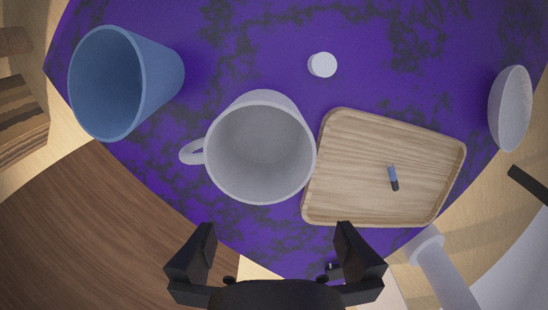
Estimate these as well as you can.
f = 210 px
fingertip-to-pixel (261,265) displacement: left by 0.9in / down by 8.4in / forward by 5.4in
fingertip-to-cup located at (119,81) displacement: left by 6.4in / up by 3.7in / forward by 3.8in
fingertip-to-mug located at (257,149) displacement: left by 0.7in / up by 0.1in / forward by 5.1in
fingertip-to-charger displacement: right by 4.2in / down by 8.8in / forward by 4.8in
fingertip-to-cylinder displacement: right by 1.8in / up by 3.8in / forward by 4.3in
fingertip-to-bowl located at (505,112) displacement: right by 16.6in / up by 3.1in / forward by 5.1in
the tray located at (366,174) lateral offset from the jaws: right by 4.7in
